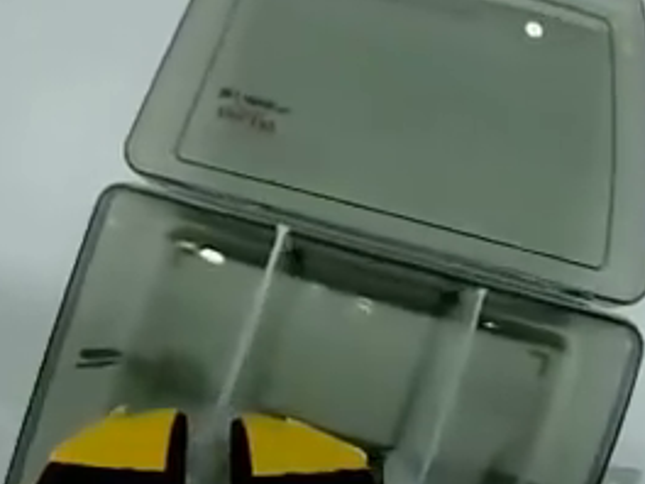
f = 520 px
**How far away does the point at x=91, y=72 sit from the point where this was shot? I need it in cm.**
19.8

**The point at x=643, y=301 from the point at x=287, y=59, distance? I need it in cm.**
15.7

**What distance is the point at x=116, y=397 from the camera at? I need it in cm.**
17.3

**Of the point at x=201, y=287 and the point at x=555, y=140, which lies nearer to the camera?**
point at x=555, y=140

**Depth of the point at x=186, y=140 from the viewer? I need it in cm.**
15.7

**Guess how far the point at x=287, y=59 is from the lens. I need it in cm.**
16.4

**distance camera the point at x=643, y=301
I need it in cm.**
16.6

